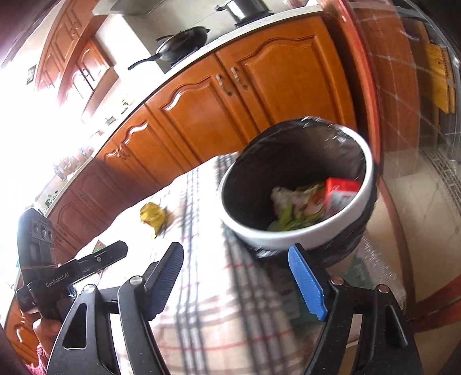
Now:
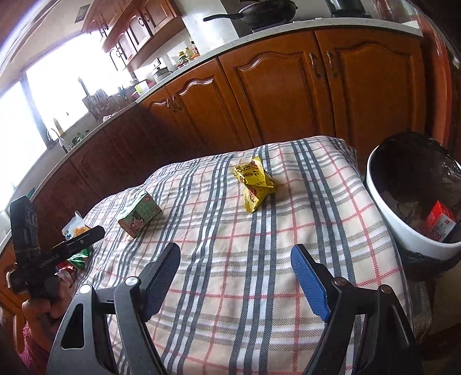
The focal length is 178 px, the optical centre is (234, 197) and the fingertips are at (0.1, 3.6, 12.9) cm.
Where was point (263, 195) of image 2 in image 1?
[159, 224]
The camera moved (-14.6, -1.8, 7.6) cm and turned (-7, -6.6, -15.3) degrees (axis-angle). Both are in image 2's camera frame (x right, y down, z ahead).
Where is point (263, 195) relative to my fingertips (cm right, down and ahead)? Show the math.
Match in image 1: (159, 224)
Lens distortion: too large to triangulate
Depth by eye ~ 23.0 cm
Right of the camera ~ 3.8 cm
Down from the camera ~ -0.4 cm
From the fingertips = (right, down, depth) - fingertips = (3.8, -0.4, 23.0) - (0.1, 3.6, 12.9) = (3.7, -4.0, 10.1) cm
Between the fingers? no
